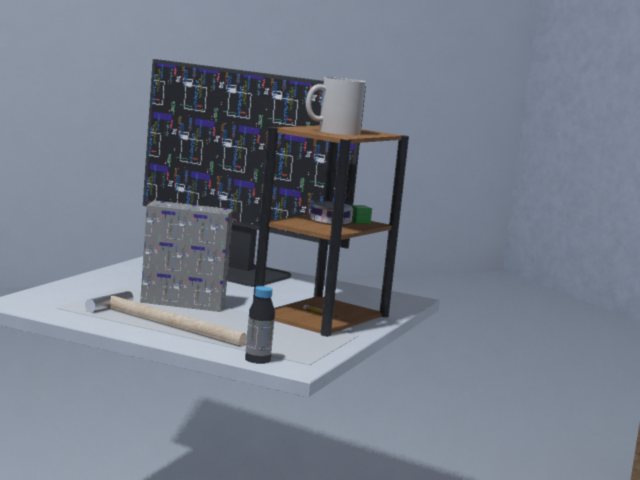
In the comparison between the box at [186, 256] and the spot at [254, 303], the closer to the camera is the spot at [254, 303].
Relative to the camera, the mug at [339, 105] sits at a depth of 2.2 meters.
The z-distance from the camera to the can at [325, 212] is 2.3 meters.
